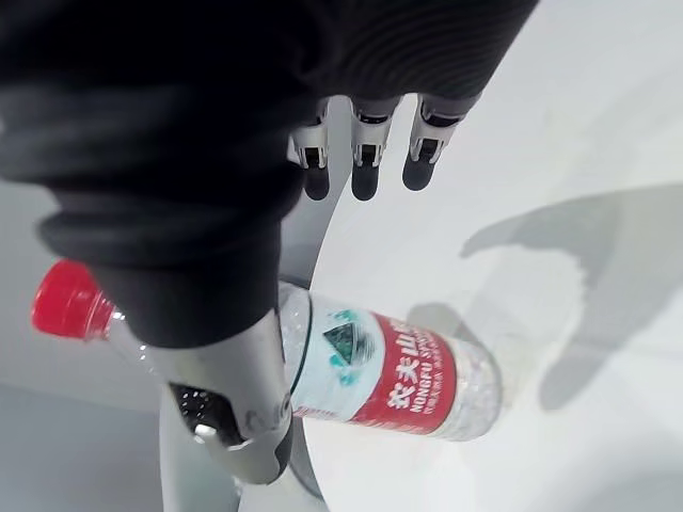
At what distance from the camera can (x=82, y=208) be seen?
0.160 ft

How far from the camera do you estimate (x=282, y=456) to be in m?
0.094

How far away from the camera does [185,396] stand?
0.230ft

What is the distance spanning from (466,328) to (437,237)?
96mm

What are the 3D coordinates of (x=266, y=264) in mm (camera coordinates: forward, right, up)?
(62, -13, 1)

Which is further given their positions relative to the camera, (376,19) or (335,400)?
(335,400)

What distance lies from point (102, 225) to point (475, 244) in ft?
0.752

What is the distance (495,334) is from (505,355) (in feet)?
0.044

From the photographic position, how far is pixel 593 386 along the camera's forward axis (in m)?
0.136

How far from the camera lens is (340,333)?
150 mm

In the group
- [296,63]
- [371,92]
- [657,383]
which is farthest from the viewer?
[657,383]

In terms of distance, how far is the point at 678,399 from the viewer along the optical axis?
4.38 inches

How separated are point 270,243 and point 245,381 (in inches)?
1.27

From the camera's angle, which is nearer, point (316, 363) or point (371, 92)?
point (371, 92)

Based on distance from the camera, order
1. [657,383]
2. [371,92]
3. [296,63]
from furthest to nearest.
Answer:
[657,383]
[371,92]
[296,63]

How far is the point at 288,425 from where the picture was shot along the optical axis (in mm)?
91

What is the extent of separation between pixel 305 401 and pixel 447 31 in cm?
13.9

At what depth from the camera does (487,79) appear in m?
0.081

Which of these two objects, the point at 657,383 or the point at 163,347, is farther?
the point at 657,383

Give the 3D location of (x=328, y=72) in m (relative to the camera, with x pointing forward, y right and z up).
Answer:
(0.062, -0.001, 0.037)

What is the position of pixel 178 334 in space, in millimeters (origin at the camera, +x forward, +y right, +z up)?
(61, -29, -13)

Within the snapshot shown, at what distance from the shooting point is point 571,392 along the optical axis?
0.143 m

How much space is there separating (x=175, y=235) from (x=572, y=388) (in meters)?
0.171
